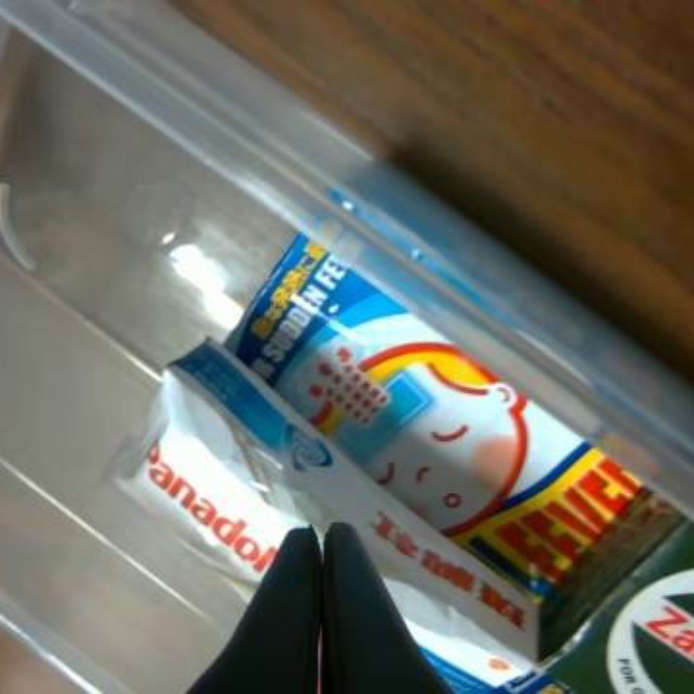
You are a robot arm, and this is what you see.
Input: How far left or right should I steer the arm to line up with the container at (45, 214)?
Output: 10.0 cm left.
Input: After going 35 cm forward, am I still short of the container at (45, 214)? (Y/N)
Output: N.
